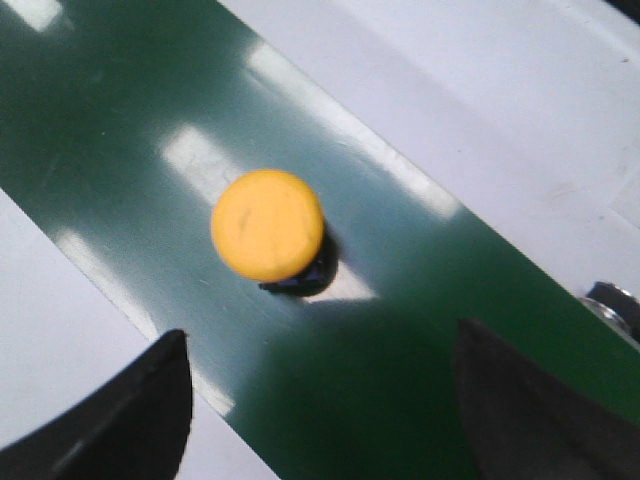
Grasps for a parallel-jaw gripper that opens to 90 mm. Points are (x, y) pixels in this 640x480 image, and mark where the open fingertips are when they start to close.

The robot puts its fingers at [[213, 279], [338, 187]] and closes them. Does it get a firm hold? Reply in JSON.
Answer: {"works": true}

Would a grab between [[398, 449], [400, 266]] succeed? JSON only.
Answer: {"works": false, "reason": "misses"}

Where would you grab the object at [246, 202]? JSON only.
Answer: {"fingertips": [[221, 298], [339, 179]]}

